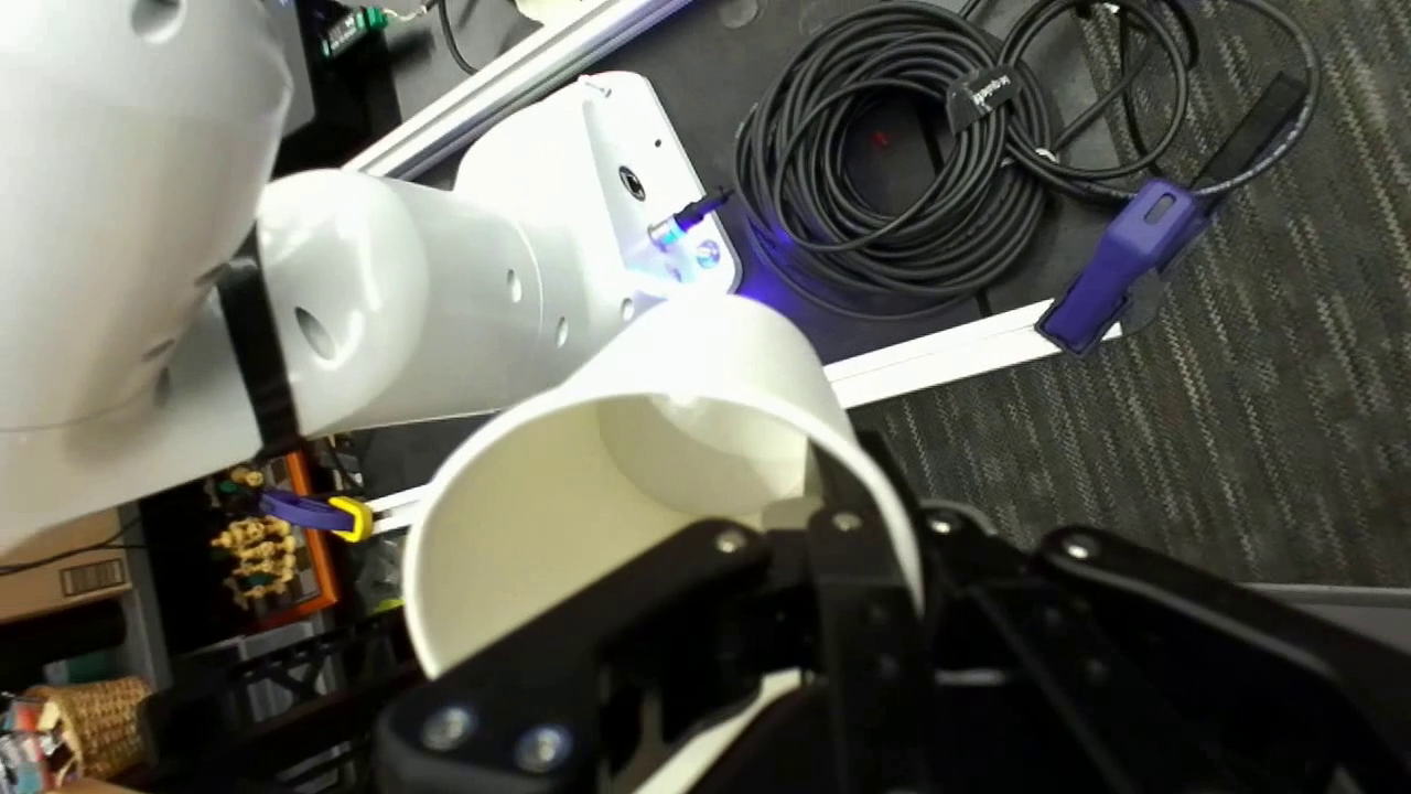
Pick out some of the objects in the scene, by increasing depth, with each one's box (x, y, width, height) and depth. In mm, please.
- purple clamp: [1035, 180, 173, 175], 316 mm
- coiled black cable: [735, 0, 317, 319], 405 mm
- wicker basket: [26, 677, 125, 103], 1099 mm

